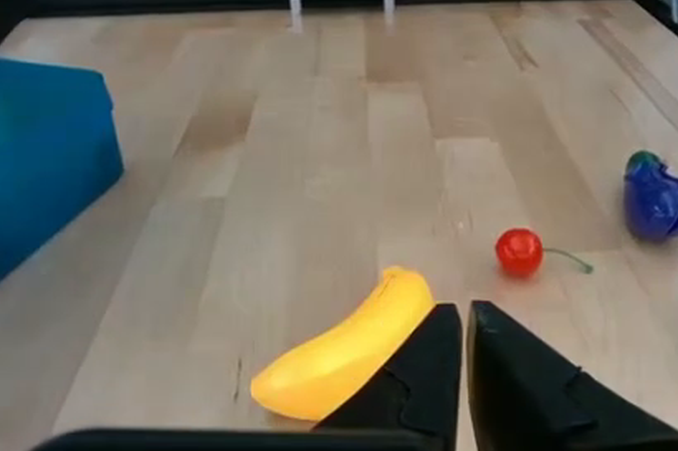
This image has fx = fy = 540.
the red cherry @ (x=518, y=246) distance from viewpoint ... 28.0 cm
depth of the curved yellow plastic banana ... 21.2 cm
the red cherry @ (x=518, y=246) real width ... 2.4 cm
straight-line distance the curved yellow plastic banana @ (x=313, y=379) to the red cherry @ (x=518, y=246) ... 12.7 cm
